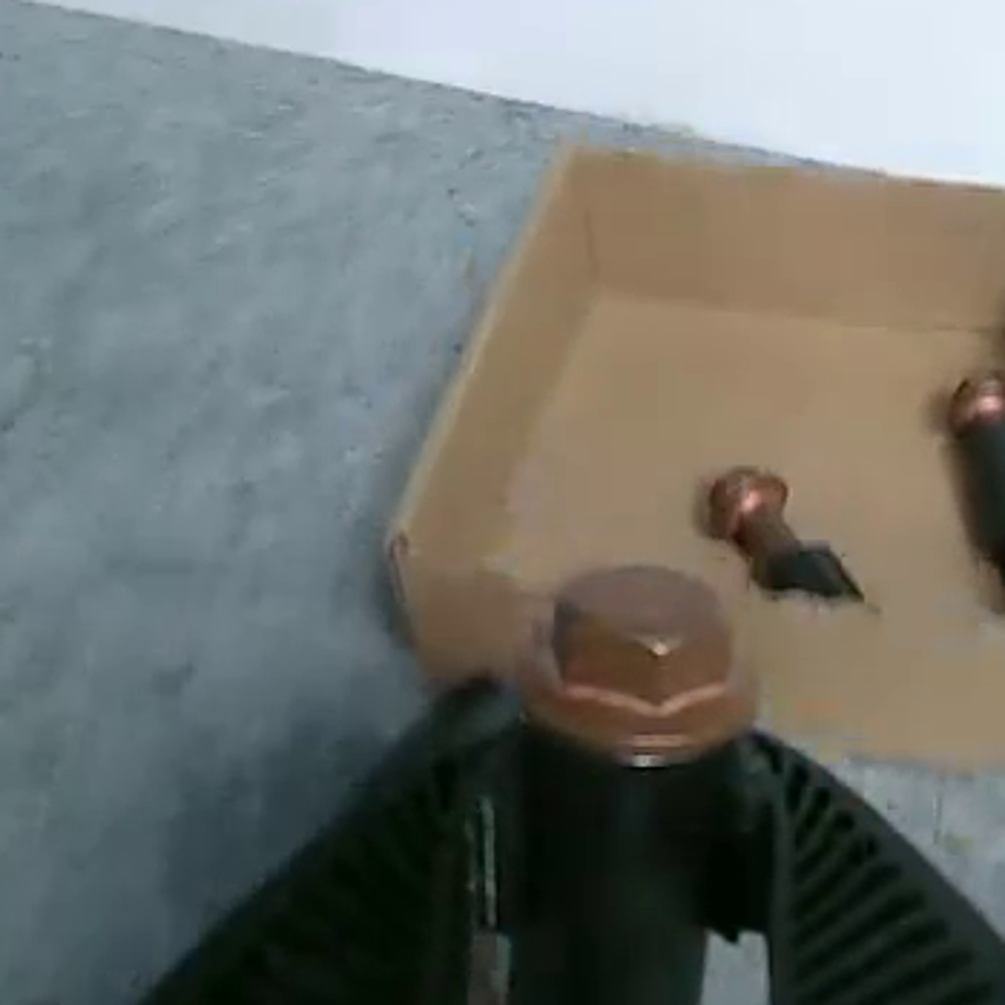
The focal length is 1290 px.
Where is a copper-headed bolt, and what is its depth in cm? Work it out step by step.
Pixel: (630, 670)
Edges: (524, 703), (731, 634)
Size in the image = sqrt((731 - 524)**2 + (703 - 634)**2) = 218 px
Physical size ~ 1.9 cm
Depth = focal length * physical size / size in the image = 1290 * 1.9 / 218 = 11.2 cm
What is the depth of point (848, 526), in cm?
32.6
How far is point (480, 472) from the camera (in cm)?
30.3
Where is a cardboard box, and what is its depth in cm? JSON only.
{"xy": [699, 317], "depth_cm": 38.4}
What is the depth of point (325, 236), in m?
0.415
